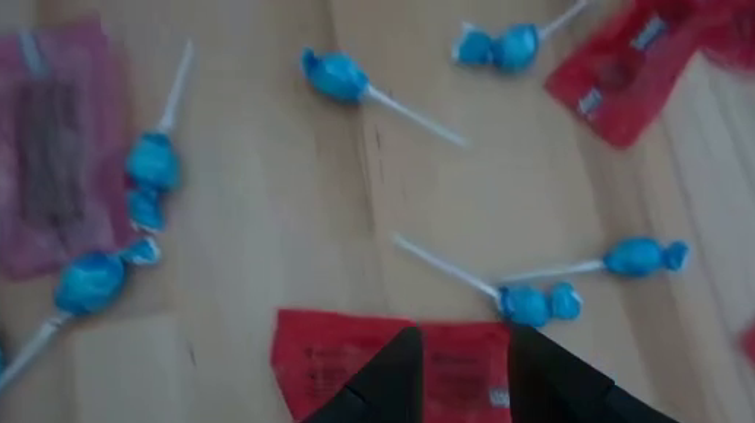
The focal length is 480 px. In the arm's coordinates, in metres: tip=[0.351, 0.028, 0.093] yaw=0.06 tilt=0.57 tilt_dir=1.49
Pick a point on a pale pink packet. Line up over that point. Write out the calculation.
Pale pink packet: at (48, 70)
Spot straight below the gripper: (411, 353)
Gap right in the image ≈ -0.166 m
Gap up in the image ≈ 0.123 m
Image right, in the arm's axes = (cos(yaw), sin(yaw)) = (cos(0.06), sin(0.06)) = (0.998, 0.060)
Image up, in the arm's axes = (-sin(yaw), cos(yaw)) = (-0.060, 0.998)
Move = gap right × image right + gap up × image up = -0.166 × (0.998, 0.060) + 0.123 × (-0.060, 0.998) = (-0.173, 0.113) m
Goal = tip + move = (0.351, 0.028) + (-0.173, 0.113) = (0.178, 0.141) m
Length of the move = √((-0.173)² + 0.113²) = 0.207 m
Lined up before moving (within 0.02 m)? 0.207 ≥ 0.02, so no
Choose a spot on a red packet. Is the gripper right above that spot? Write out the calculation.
Red packet: at (327, 343)
Spot straight below the gripper: (411, 353)
Gap right in the image ≈ -0.036 m
Gap up in the image ≈ 0.003 m
Image right, in the arm's axes = (cos(yaw), sin(yaw)) = (cos(0.06), sin(0.06)) = (0.998, 0.060)
Image up, in the arm's axes = (-sin(yaw), cos(yaw)) = (-0.060, 0.998)
Move = gap right × image right + gap up × image up = -0.036 × (0.998, 0.060) + 0.003 × (-0.060, 0.998) = (-0.036, 0.001) m
Goal = tip + move = (0.351, 0.028) + (-0.036, 0.001) = (0.315, 0.029) m
Length of the move = √((-0.036)² + 0.001²) = 0.036 m
Lined up (within 0.02 m)? 0.036 ≥ 0.02, so no
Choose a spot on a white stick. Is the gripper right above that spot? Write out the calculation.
White stick: at (380, 96)
Spot straight below the gripper: (411, 353)
Gap right in the image ≈ -0.016 m
Gap up in the image ≈ 0.122 m
Image right, in the arm's axes = (cos(yaw), sin(yaw)) = (cos(0.06), sin(0.06)) = (0.998, 0.060)
Image up, in the arm's axes = (-sin(yaw), cos(yaw)) = (-0.060, 0.998)
Move = gap right × image right + gap up × image up = -0.016 × (0.998, 0.060) + 0.122 × (-0.060, 0.998) = (-0.023, 0.121) m
Goal = tip + move = (0.351, 0.028) + (-0.023, 0.121) = (0.328, 0.149) m
Length of the move = √((-0.023)² + 0.121²) = 0.123 m
Lined up (within 0.02 m)? 0.123 ≥ 0.02, so no
